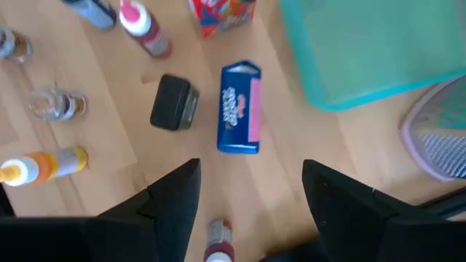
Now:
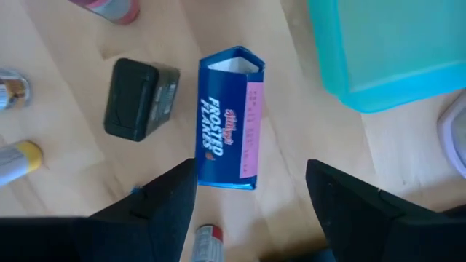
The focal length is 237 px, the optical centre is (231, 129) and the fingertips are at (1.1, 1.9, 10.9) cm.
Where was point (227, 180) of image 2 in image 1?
[239, 142]
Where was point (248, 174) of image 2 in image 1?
[253, 139]
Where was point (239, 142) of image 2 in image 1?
[247, 116]
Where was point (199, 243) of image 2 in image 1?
[211, 236]
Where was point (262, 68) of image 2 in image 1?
[260, 71]
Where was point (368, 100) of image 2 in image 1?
[338, 99]
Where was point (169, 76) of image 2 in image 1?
[194, 91]
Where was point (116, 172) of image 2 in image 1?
[144, 172]
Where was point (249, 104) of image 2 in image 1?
[252, 92]
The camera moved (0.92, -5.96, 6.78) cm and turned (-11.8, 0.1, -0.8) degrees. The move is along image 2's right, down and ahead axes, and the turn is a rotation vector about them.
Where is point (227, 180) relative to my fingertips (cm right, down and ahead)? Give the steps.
Match in image 1: (239, 142)
Lens distortion: small
Without the rotation = (239, 142) rotated by (11.8, -0.1, 0.8) degrees = (239, 93)
Parallax in y = 93 − 180 = -87 px
Pixels from centre = 93 − 129 = -36 px
Depth = (focal length × move down − pixels from centre × move ahead) ÷ parallax = (237 × (-5.96) − (-36) × 6.78) ÷ (-87) = (-1412.52 − (-244.08)) ÷ (-87) = -1168.44 ÷ (-87) = 13.4 cm
Right of the camera = (x − centre x) × depth ÷ focal length = (227 − 231) × 13.4 ÷ 237 = -0.2 cm
Down from the camera = (y − centre y) × depth ÷ focal length = (180 − 129) × 13.4 ÷ 237 = 2.9 cm
Offset = (right, down, depth) − fingertips = (-0.2, 2.9, 13.4) − (1.1, 1.9, 10.9) = (-1.3, 1.0, 2.5) cm
Is that point where the fingertips would close? no
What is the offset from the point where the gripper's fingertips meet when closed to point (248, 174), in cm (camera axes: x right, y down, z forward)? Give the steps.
Match in image 1: (253, 139)
Lens distortion: small
Without the rotation = (253, 139) rotated by (11.8, -0.1, 0.8) degrees = (253, 90)
Parallax in y = 90 − 174 = -84 px
Pixels from centre = 90 − 129 = -39 px
Depth = (focal length × move down − pixels from centre × move ahead) ÷ parallax = (237 × (-5.96) − (-39) × 6.78) ÷ (-84) = (-1412.52 − (-264.42)) ÷ (-84) = -1148.1 ÷ (-84) = 13.7 cm
Right of the camera = (x − centre x) × depth ÷ focal length = (248 − 231) × 13.7 ÷ 237 = 1.0 cm
Down from the camera = (y − centre y) × depth ÷ focal length = (174 − 129) × 13.7 ÷ 237 = 2.6 cm
Offset = (right, down, depth) − fingertips = (1.0, 2.6, 13.7) − (1.1, 1.9, 10.9) = (-0.1, 0.7, 2.8) cm
Is that point where the fingertips would close? no
